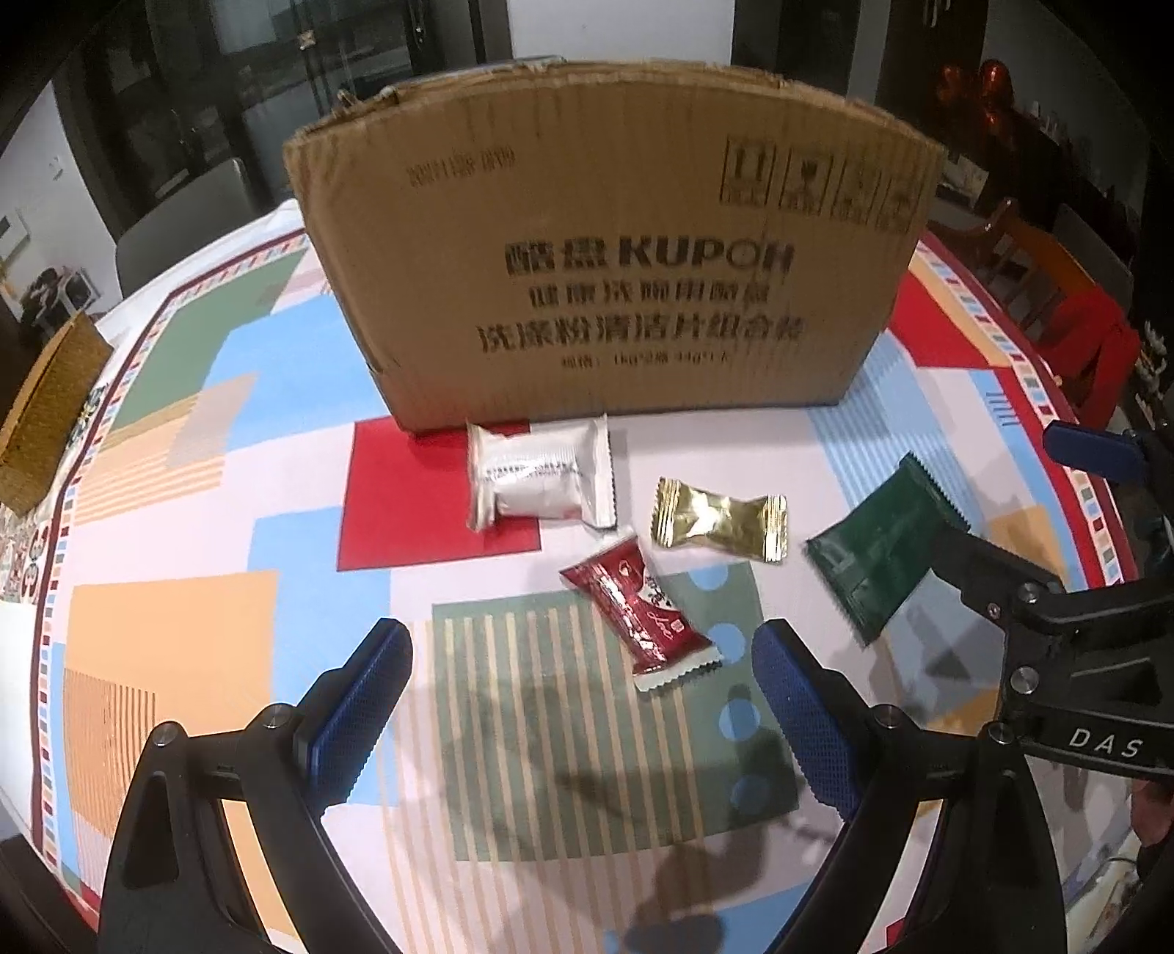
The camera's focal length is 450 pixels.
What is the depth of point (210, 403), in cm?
24.8
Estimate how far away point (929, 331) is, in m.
0.25
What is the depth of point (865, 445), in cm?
20.5
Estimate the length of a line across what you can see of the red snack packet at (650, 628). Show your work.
Real size ≈ 5.4 cm
Endpoints: (600, 552), (681, 675)
Size in pixels = √((681 - 600)² + (675 - 552)²) = 147 px
